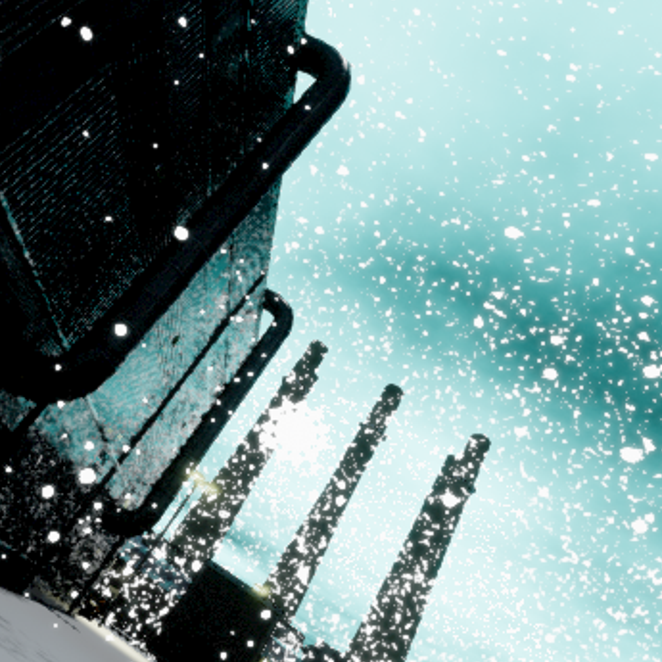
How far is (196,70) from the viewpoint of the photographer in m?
12.7

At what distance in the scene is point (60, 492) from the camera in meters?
17.9

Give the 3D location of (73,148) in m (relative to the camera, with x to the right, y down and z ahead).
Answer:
(-4.55, -3.21, 10.23)

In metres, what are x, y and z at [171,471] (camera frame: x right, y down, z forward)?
(-6.55, 5.56, 24.20)

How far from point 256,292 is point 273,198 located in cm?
533

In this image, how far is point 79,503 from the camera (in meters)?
20.0

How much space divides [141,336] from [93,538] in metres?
14.9

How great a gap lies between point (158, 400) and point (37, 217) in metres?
12.7

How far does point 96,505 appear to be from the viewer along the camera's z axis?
1434 cm

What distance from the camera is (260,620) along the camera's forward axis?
56.9 feet

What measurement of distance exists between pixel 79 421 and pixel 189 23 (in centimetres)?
1069

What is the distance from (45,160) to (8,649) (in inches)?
306

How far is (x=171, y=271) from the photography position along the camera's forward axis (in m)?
12.9

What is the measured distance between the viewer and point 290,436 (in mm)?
1115

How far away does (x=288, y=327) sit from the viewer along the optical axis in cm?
2852

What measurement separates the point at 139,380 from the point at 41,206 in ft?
32.1

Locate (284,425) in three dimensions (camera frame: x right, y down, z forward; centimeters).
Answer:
(-9, 17, 112)

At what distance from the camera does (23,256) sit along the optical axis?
10109mm
